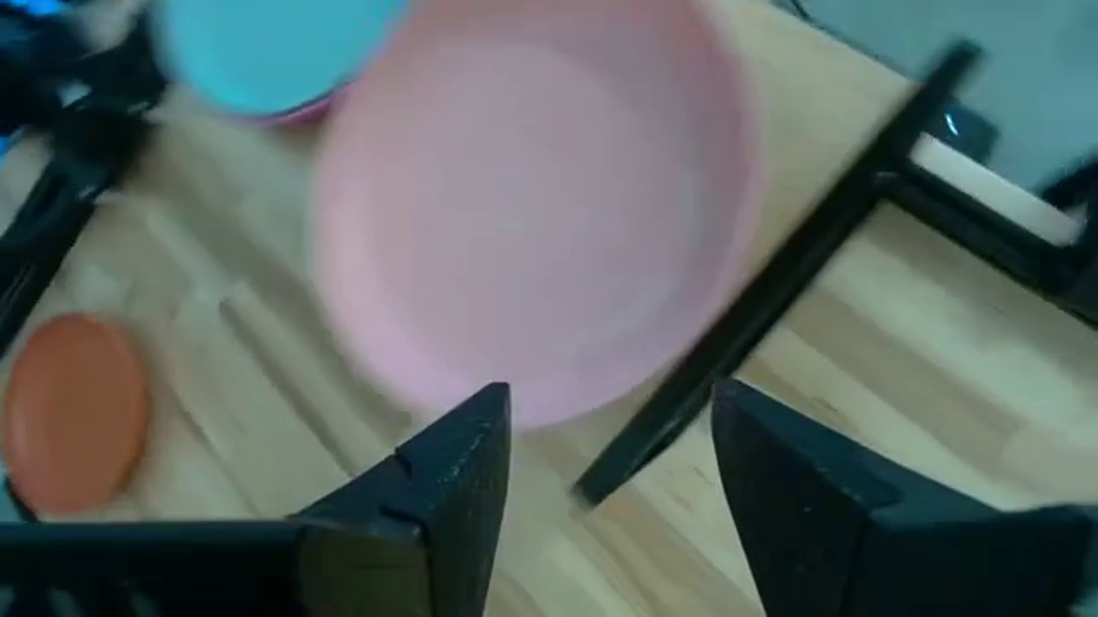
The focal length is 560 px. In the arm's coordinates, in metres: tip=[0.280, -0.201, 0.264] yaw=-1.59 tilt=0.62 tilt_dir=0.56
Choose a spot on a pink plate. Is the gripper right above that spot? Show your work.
Pink plate: pixel (534, 189)
Spot straight below the gripper: (696, 399)
Error right in the image ≈ -0.069 m
Error up in the image ≈ 0.093 m
Image right, in the arm's axes = (cos(yaw), sin(yaw)) = (cos(-1.59), sin(-1.59)) = (-0.019, -1.000)
Image up, in the arm's axes = (-sin(yaw), cos(yaw)) = (1.000, -0.019)
Move = error right × image right + error up × image up = -0.069 × (-0.019, -1.000) + 0.093 × (1.000, -0.019) = (0.094, 0.067) m
New position = tip + move = (0.280, -0.201) + (0.094, 0.067) = (0.374, -0.134) m
Length of the move = √(0.094² + 0.067²) = 0.115 m
Lined up (within 0.02 m)? 0.115 ≥ 0.02, so no
